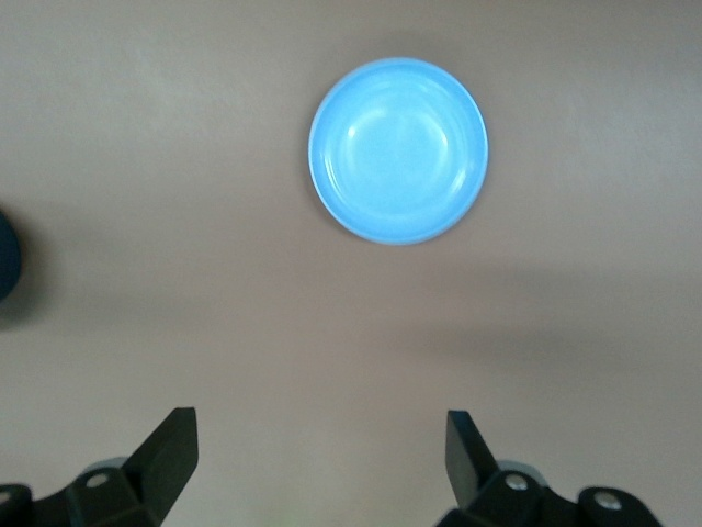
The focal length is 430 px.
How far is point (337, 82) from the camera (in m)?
0.484
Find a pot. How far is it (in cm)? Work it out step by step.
Location: (6, 253)
Opposite edges: (10, 222), (10, 293)
Size in pixels = 293 - 222 = 71 px
Physical size ≈ 9.0 cm
Distance from the camera = focal length × physical size / size in pixels = 430 × 9.0 / 71 = 54.5 cm
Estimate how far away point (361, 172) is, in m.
0.492
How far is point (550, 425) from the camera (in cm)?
55.8
